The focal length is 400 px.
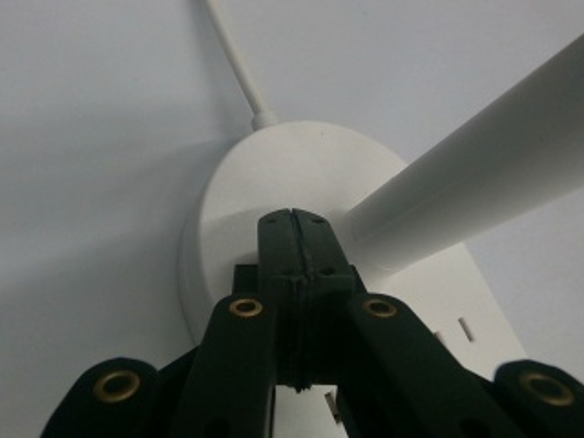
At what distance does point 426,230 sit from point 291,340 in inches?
1.64

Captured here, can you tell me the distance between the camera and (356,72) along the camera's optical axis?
21.9 centimetres

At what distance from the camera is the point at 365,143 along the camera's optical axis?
151 millimetres

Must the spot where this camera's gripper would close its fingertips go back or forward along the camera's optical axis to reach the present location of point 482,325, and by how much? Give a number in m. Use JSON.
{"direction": "forward", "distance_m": 0.025}

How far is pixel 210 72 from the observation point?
0.570 feet

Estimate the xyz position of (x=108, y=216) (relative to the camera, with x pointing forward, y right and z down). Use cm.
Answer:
(12.9, -6.3, -0.1)

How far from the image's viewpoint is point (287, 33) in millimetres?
207

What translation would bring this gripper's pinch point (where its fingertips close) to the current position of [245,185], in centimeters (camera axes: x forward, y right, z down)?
(0.7, -1.3, -1.8)

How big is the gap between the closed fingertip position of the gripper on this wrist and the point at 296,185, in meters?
0.02

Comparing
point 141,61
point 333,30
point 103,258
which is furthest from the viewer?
point 333,30

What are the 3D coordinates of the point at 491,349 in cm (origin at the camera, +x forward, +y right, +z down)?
(13.7, 6.5, 4.3)

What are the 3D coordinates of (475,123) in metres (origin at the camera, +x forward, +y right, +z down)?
(0.081, 0.035, -0.019)

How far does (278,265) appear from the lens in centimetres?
8.0

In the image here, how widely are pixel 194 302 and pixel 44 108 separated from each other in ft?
0.30

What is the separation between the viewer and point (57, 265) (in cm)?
11.6

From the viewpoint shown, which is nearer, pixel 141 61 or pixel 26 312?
pixel 26 312

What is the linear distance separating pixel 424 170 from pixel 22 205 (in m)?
0.12

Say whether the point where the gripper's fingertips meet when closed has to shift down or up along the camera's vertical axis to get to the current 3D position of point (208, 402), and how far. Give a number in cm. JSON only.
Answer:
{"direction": "down", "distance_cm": 1.6}

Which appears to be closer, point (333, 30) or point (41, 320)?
point (41, 320)

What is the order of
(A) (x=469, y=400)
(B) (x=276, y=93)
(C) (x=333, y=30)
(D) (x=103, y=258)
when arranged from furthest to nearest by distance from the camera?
1. (C) (x=333, y=30)
2. (B) (x=276, y=93)
3. (D) (x=103, y=258)
4. (A) (x=469, y=400)

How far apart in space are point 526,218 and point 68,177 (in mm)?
231

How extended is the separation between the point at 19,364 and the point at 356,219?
10.0 cm

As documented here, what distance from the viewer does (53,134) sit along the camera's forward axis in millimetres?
132

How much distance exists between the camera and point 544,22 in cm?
35.5

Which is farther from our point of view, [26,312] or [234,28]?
[234,28]

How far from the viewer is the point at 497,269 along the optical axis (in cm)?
20.5

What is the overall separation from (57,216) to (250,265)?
0.07m
